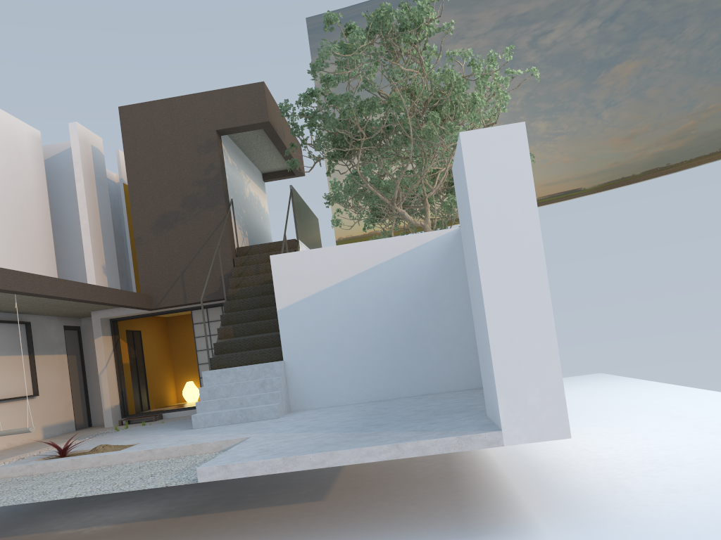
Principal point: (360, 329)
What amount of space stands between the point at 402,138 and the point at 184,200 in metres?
4.07

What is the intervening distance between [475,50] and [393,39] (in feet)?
48.8

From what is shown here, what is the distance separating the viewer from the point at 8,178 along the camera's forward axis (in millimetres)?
10766

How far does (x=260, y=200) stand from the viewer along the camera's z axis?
556 inches

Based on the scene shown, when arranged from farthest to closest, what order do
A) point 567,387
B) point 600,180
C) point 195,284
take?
point 600,180
point 567,387
point 195,284

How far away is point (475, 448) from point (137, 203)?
8.87 metres

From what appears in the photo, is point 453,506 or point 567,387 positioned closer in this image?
point 453,506

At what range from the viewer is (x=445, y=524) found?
4993 mm

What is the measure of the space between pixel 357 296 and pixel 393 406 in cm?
186

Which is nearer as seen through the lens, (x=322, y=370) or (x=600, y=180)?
(x=322, y=370)

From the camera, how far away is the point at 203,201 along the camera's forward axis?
36.7 feet

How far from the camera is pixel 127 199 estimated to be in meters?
13.5

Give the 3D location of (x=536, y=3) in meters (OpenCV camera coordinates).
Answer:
(5.89, -10.87, 20.77)

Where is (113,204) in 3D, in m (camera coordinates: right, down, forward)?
(-5.82, -2.94, 14.65)

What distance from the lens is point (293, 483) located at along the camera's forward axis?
295 inches

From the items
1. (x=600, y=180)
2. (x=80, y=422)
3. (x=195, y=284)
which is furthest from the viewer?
(x=600, y=180)

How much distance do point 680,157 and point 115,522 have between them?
720 inches

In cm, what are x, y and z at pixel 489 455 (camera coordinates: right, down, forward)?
(158, 155, 760)

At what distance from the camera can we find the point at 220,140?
1137 centimetres

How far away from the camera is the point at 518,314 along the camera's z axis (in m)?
4.58

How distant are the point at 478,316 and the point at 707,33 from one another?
17.4 m

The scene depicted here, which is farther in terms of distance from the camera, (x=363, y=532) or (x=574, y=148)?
(x=574, y=148)

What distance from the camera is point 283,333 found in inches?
347
